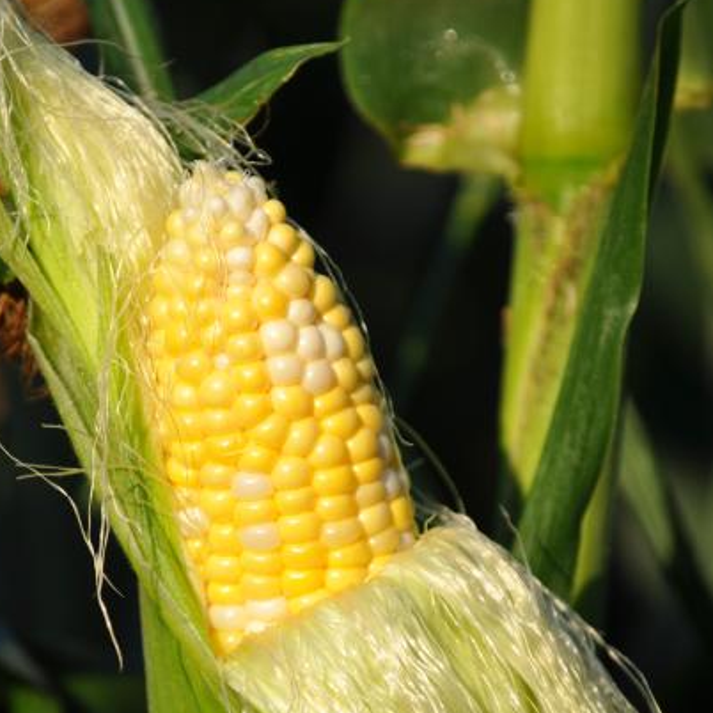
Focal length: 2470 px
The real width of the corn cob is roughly 4.5 centimeters.
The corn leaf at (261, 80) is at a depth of 54.4 centimeters.
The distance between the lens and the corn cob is 49.8 centimeters.
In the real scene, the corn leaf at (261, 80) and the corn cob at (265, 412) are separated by 8.7 centimeters, point to point.
